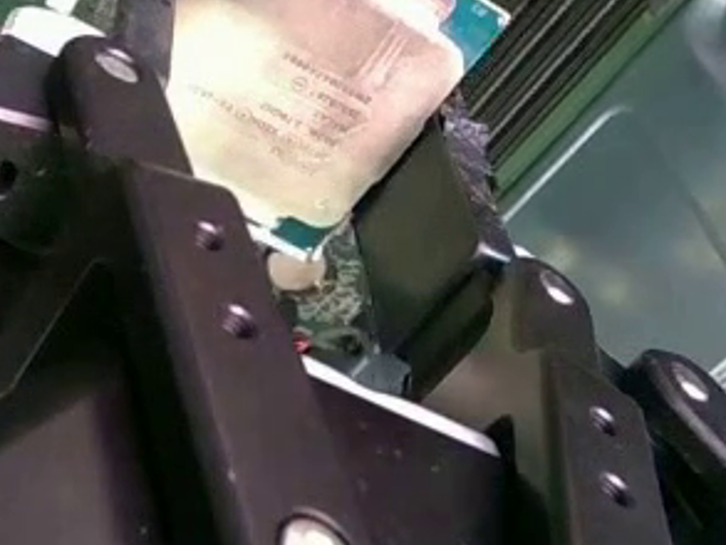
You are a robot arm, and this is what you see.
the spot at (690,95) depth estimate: 268 millimetres
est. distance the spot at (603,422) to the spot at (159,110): 54 millimetres
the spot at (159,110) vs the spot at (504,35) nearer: the spot at (159,110)
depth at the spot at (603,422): 101 millimetres
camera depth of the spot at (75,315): 88 millimetres
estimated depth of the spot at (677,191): 256 millimetres
